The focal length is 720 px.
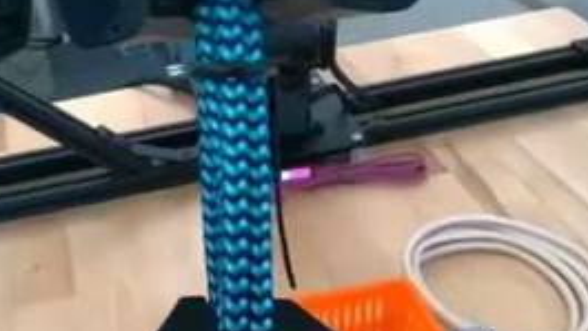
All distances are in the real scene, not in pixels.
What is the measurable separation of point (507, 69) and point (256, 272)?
704mm

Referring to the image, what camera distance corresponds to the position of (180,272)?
0.54 metres

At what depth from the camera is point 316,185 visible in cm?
63.1

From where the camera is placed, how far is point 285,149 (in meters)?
0.64

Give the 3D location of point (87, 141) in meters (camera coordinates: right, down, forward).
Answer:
(-0.173, -0.021, 0.587)

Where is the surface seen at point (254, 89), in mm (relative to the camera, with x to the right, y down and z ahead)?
(-5, -9, 92)

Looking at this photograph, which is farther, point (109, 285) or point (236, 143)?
point (109, 285)

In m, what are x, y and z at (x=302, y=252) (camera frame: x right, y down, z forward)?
(0.005, 0.067, 0.564)

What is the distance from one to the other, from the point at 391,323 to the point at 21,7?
0.35 meters

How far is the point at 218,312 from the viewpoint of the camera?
0.09 m

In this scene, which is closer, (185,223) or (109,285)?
(109,285)

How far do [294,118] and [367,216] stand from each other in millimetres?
107

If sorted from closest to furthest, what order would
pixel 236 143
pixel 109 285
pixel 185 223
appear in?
pixel 236 143 < pixel 109 285 < pixel 185 223

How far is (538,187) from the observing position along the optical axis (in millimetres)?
631

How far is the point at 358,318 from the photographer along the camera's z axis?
46.1 cm

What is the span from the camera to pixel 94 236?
0.58 m

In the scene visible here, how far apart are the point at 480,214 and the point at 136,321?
0.29 metres

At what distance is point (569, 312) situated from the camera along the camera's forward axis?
20.37 inches

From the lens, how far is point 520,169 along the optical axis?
651 millimetres

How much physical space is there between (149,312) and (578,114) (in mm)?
447

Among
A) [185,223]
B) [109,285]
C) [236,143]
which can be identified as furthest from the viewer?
[185,223]

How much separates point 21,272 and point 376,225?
284 millimetres
